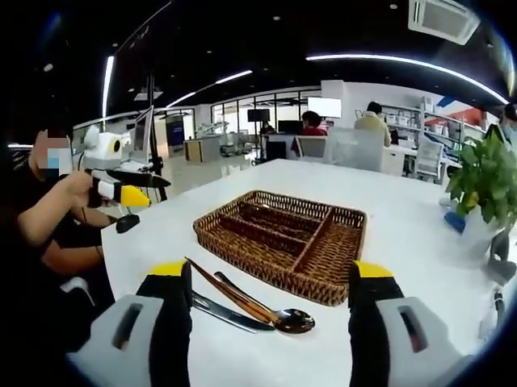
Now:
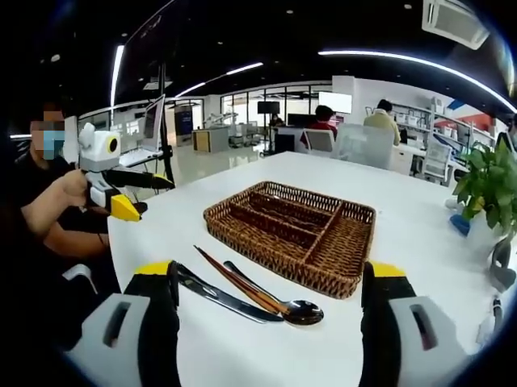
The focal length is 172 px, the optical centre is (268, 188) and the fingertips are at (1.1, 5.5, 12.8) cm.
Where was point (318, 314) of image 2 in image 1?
[310, 323]
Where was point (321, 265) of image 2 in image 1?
[311, 273]
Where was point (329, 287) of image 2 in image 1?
[320, 295]
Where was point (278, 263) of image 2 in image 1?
[267, 272]
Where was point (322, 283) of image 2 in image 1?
[313, 291]
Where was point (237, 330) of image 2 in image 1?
[230, 339]
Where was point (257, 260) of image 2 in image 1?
[247, 270]
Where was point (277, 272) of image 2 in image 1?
[267, 281]
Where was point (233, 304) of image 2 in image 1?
[224, 314]
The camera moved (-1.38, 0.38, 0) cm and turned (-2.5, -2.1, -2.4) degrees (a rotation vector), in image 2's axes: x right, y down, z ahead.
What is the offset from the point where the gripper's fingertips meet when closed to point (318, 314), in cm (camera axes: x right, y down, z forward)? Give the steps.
In image 1: (310, 323)
Lens distortion: too large to triangulate
Depth by eye ≈ 17.4 cm
Right of the camera ≈ 6.7 cm
Down from the camera ≈ 16.8 cm
Offset = (right, down, depth) − fingertips = (6.7, 16.8, 17.4) − (1.1, 5.5, 12.8) = (5.6, 11.3, 4.6) cm
Would closing now pinch that exact spot? no
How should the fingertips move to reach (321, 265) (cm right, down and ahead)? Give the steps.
In image 1: (311, 273)
Lens distortion: too large to triangulate
Depth by eye ≈ 28.1 cm
Right of the camera ≈ 9.7 cm
Down from the camera ≈ 14.2 cm
Offset = (right, down, depth) − fingertips = (9.7, 14.2, 28.1) − (1.1, 5.5, 12.8) = (8.6, 8.7, 15.3) cm
Would closing now pinch that exact spot? no
